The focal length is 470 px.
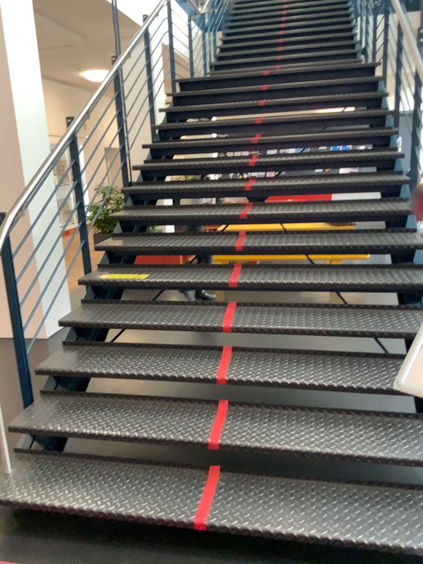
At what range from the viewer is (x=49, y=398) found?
8.37ft

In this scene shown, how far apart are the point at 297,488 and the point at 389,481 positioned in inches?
18.4

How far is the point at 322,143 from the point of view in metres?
3.97

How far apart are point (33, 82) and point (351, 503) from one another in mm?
4018

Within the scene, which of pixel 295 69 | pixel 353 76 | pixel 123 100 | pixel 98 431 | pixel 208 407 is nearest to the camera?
pixel 98 431

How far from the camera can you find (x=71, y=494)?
206cm

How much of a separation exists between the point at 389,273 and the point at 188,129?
2.37 m

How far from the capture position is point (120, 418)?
2327mm

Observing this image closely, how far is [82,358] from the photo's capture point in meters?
2.66

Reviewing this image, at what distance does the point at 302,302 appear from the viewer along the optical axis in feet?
9.04

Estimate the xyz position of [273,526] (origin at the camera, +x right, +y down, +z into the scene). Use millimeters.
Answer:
(253, 1001, 1959)

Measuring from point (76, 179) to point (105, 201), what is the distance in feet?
1.58

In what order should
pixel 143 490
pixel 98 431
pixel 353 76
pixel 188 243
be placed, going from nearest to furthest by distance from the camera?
pixel 143 490, pixel 98 431, pixel 188 243, pixel 353 76

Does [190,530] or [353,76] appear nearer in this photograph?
[190,530]

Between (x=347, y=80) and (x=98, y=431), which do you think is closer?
(x=98, y=431)

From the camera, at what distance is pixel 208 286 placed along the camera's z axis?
9.84ft

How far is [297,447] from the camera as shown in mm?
2017

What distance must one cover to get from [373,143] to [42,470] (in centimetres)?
333

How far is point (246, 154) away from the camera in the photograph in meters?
3.99

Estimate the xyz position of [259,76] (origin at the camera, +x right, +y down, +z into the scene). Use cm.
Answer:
(49, -209, 480)

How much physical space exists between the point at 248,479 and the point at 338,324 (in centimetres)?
93

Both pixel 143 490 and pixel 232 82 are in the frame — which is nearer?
pixel 143 490

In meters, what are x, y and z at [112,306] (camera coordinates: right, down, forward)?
(-0.63, 0.16, 2.98)
